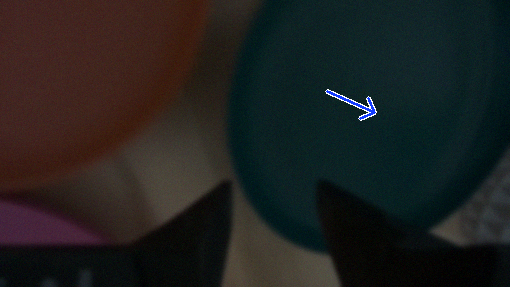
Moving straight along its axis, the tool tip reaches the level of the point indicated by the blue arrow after 7 centimeters.
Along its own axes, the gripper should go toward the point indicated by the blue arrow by 7 centimeters right and 2 centimeters up.
